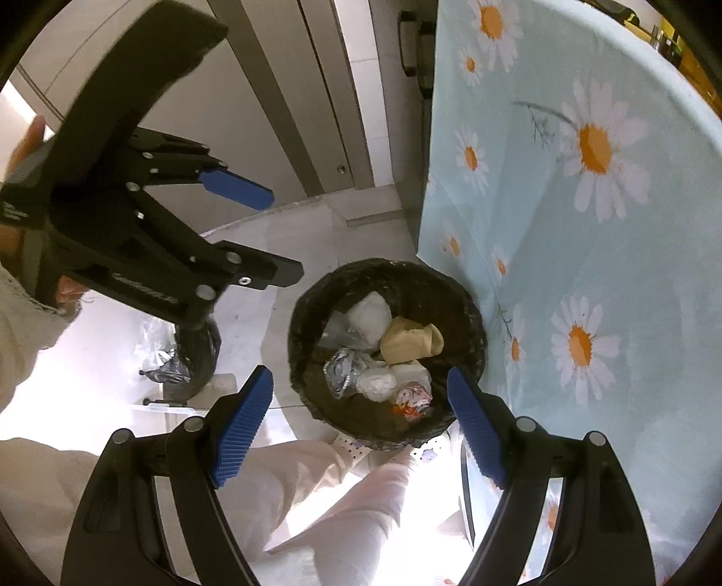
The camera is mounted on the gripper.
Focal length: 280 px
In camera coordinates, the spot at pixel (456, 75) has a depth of 16.0 cm.
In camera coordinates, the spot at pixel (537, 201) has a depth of 13.0 cm.
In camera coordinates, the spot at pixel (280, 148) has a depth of 79.3 cm.
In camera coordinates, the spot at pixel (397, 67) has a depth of 50.8 cm.
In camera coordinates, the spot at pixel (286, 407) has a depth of 85.6 cm.
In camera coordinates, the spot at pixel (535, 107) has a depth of 9.6 cm.
